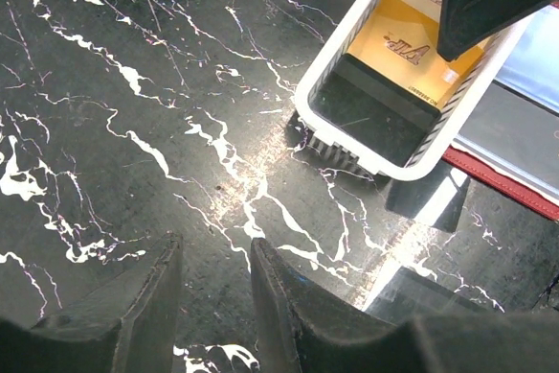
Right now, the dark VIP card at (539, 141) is 11 inches from the gripper tips.
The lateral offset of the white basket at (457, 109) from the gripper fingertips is 6 inches to the right.
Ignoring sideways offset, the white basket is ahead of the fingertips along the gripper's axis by 6 inches.
